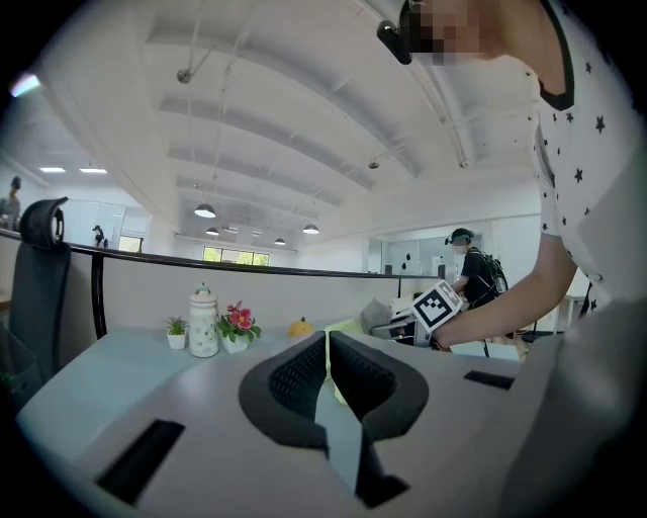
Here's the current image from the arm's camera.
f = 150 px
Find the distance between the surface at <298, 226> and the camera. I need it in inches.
247.1
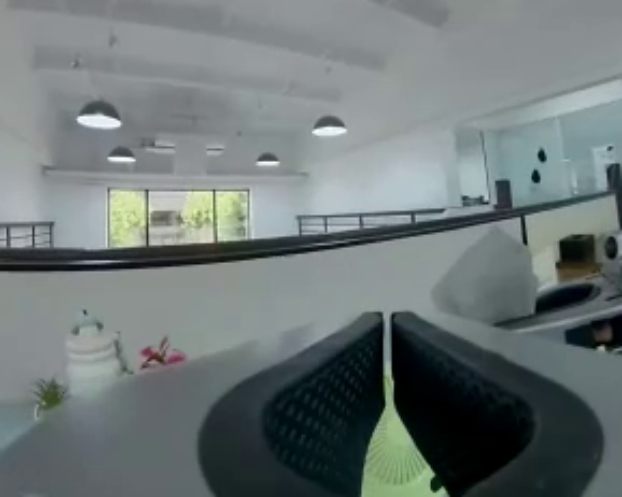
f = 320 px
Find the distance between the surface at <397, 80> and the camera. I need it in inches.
178.9
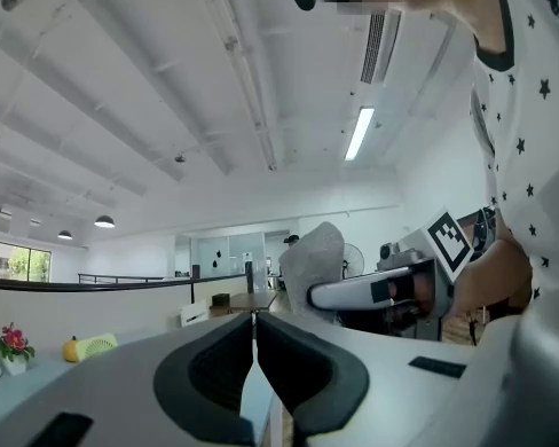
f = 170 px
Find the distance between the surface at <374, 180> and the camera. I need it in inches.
149.5
